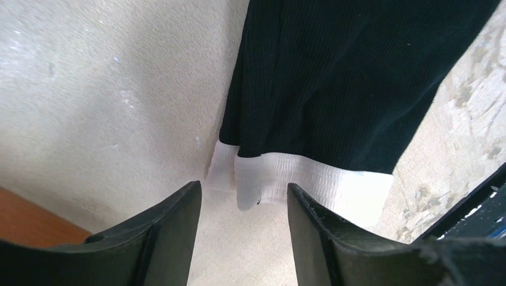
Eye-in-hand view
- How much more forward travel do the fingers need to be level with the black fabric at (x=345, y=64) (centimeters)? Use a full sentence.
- The forward distance from the fingertips along the approach axis to the black fabric at (x=345, y=64) is 5.2 cm.
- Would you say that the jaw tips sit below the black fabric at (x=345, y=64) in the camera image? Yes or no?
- Yes.
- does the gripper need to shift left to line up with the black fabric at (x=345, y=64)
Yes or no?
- No
